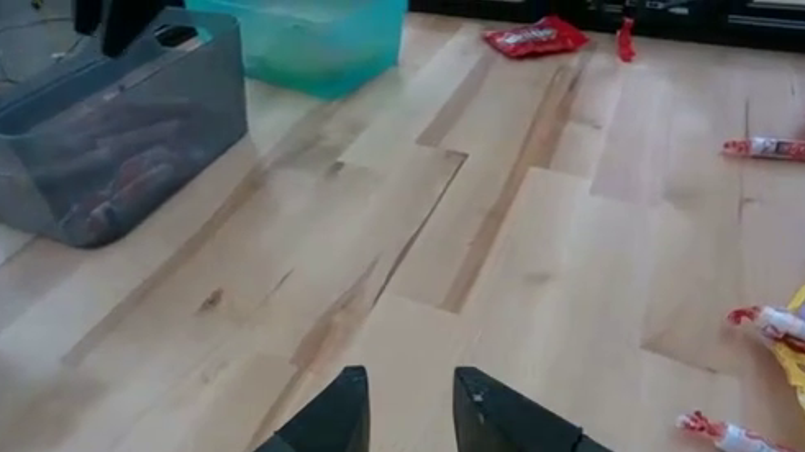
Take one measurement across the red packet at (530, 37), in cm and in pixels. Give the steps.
Physical size ≈ 9.0 cm
Opposite edges: (490, 43), (579, 31)
Size in the image = √((579 − 490)² + (43 − 31)²) = 90 px
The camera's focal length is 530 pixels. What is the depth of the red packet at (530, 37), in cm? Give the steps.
Distance = focal length × physical size ÷ size in the image = 530 × 9.0 ÷ 90 = 53.0 cm
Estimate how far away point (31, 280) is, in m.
0.311
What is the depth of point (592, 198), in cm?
34.2
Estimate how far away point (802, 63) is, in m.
0.464
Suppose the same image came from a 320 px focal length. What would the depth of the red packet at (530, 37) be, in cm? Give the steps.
Distance = focal length × physical size ÷ size in the image = 320 × 9.0 ÷ 90 = 32.0 cm
